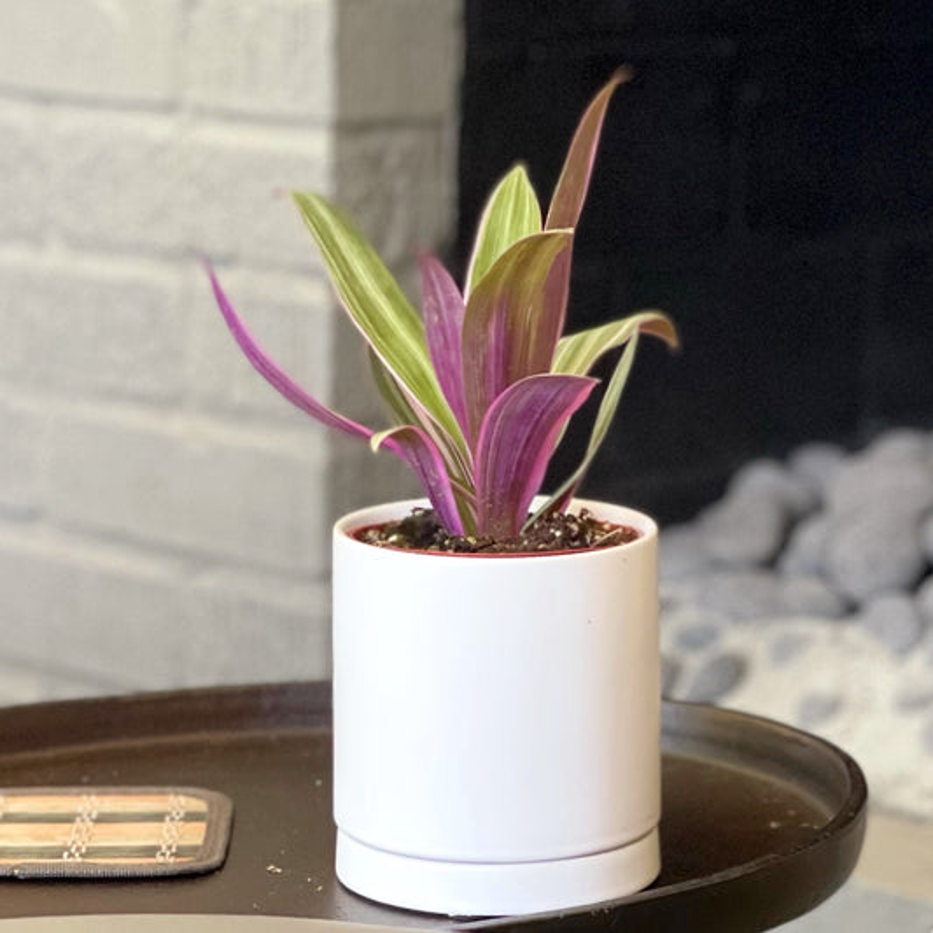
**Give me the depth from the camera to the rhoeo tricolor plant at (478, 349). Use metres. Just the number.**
1.064

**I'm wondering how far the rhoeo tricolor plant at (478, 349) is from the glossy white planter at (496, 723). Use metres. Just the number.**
0.136

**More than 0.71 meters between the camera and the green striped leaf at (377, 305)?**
Yes.

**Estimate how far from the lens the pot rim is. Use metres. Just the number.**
1.125

